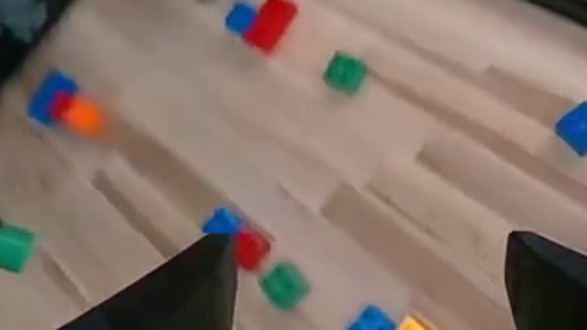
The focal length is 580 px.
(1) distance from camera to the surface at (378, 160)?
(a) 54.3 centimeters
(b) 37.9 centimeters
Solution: (a) 54.3 centimeters
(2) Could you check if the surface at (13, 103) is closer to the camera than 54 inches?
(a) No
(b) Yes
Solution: (b) Yes
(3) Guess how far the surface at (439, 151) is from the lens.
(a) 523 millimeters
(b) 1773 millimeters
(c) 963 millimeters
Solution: (a) 523 millimeters
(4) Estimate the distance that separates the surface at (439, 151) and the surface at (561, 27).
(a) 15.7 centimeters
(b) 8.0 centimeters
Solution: (a) 15.7 centimeters
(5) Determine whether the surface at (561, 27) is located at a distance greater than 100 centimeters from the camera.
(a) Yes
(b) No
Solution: (b) No
